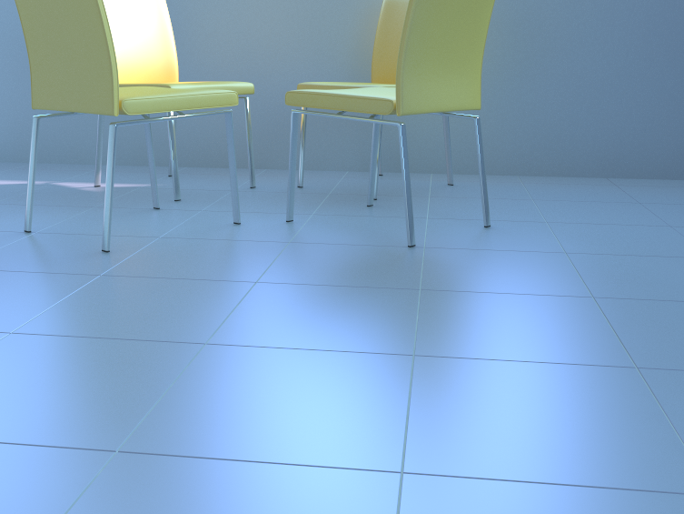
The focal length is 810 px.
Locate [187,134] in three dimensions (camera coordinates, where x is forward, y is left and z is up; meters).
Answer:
(3.46, 0.67, 0.53)

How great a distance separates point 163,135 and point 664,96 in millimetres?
2067

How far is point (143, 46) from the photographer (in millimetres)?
2963

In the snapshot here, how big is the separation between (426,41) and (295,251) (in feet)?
2.03

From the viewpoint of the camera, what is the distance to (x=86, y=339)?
138cm

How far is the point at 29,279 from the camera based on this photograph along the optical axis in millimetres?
1741

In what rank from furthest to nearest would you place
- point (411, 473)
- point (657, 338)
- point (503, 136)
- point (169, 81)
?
point (503, 136) > point (169, 81) > point (657, 338) > point (411, 473)

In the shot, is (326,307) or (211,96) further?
(211,96)

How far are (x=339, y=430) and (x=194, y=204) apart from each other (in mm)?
1701

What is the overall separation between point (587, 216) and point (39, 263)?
5.23ft

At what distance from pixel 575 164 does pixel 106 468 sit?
2724 millimetres

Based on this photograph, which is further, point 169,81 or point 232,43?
point 232,43

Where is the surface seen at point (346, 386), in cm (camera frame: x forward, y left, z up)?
(120, -1, -19)

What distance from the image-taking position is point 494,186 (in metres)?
3.07

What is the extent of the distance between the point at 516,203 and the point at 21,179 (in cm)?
188

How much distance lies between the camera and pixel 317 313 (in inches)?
60.5

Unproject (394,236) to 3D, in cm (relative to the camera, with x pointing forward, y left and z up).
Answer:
(219, -14, 5)

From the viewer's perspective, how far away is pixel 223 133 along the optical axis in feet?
11.3

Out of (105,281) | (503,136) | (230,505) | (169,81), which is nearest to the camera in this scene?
(230,505)

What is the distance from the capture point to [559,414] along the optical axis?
1.11 m

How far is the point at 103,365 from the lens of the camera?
4.16ft

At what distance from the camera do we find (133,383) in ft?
3.93

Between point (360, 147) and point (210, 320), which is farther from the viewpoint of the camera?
point (360, 147)
